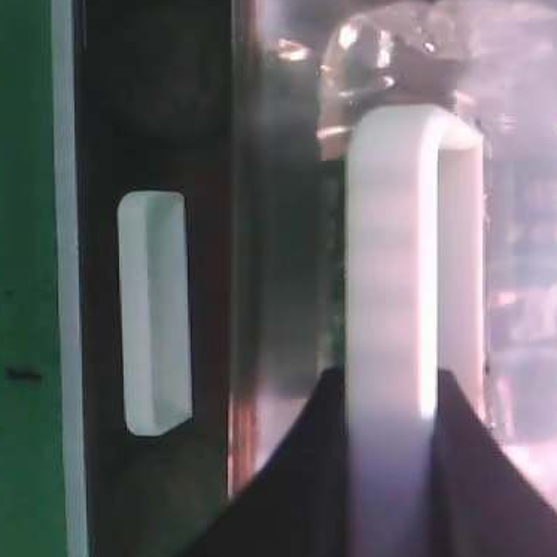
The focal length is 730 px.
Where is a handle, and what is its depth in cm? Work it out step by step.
Pixel: (152, 239)
Edges: (150, 190), (159, 433)
Size in the image = √((159 − 150)² + (433 − 190)²) = 243 px
Actual size ≈ 9.6 cm
Depth = focal length × actual size ÷ size in the image = 730 × 9.6 ÷ 243 = 28.8 cm
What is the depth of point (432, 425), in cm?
9.6
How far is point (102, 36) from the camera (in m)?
0.331
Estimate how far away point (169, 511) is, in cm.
31.4
